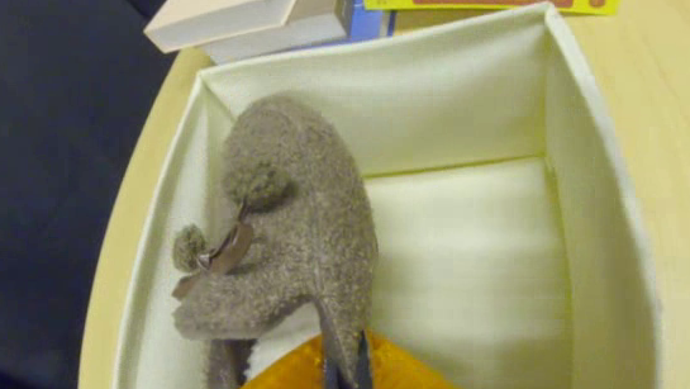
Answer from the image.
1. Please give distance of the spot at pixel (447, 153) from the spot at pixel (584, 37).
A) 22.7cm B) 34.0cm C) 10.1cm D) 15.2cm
A)
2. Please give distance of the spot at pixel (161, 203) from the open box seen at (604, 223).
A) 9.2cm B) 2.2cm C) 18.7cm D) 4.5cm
C)
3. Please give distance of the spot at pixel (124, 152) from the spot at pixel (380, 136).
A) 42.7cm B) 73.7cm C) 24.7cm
B)
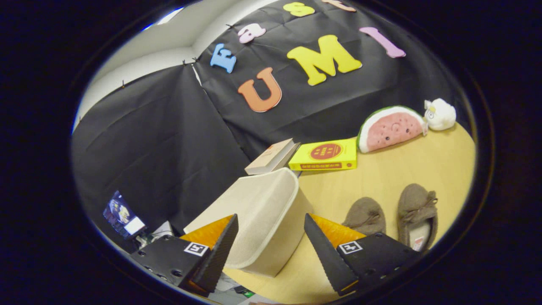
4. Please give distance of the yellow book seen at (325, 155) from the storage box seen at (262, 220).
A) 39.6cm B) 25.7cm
A)
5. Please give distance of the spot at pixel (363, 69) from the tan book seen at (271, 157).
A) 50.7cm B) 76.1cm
B)
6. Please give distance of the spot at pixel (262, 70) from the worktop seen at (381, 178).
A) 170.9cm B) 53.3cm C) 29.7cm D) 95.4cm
D)
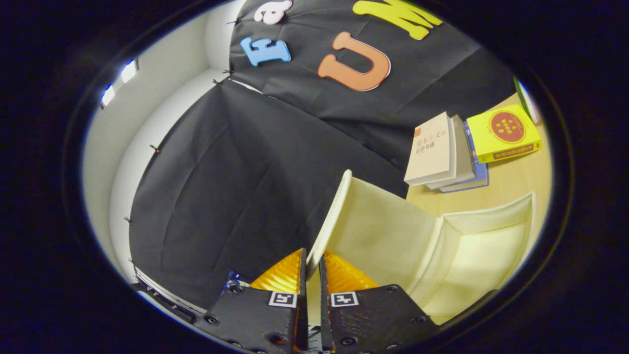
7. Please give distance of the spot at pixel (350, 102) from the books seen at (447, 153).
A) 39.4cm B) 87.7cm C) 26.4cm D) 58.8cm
D)
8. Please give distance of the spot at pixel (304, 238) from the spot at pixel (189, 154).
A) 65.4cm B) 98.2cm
B)
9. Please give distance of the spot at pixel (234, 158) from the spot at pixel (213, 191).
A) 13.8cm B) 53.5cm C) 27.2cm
C)
